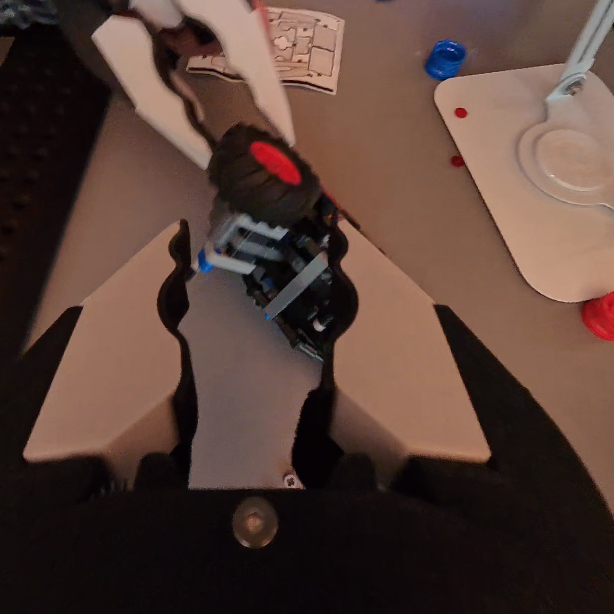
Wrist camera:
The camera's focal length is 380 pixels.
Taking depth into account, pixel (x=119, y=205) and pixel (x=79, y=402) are 10.1 inches apart.
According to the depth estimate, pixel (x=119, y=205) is 10.9 inches from the camera.
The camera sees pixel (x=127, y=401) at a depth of 2.7 inches.
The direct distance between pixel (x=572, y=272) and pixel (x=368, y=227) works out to 6.0 inches.
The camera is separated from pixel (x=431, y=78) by 14.2 inches.
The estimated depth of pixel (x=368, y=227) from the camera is 11.9 inches.
